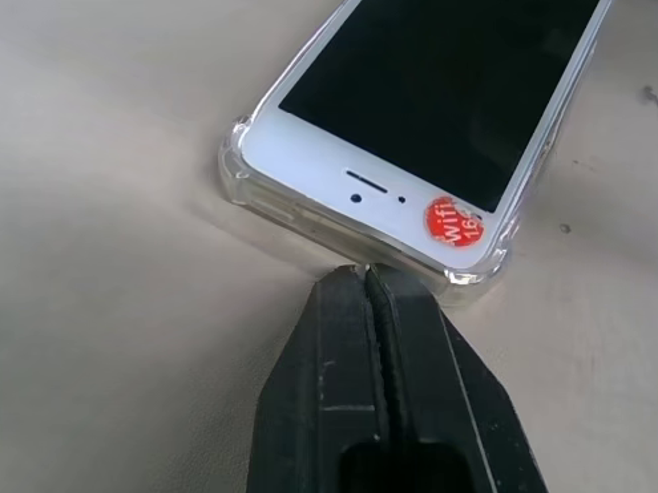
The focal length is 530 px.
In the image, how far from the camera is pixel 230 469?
0.083 meters

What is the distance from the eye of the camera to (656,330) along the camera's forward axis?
0.108 m

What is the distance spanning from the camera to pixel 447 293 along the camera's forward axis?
0.101 meters

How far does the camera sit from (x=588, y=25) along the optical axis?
133 mm

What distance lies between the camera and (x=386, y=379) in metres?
0.064

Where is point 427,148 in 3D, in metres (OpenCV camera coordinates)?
(0.021, -0.021, 0.111)

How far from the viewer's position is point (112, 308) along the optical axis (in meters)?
0.096

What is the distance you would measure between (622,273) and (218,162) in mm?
90

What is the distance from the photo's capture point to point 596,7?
0.447ft

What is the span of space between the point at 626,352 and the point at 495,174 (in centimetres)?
4.5

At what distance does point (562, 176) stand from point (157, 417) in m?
0.100

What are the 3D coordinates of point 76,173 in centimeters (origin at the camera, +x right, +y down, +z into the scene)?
(-5.2, -1.5, 10.7)

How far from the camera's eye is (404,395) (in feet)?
0.199

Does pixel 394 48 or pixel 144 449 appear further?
pixel 394 48

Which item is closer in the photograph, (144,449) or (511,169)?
(144,449)

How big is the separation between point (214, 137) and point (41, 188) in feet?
0.121

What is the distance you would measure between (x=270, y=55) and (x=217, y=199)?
1.61 inches

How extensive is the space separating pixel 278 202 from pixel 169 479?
0.054 meters

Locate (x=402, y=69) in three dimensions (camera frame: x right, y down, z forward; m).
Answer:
(0.016, -0.040, 0.120)

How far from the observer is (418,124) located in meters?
0.114
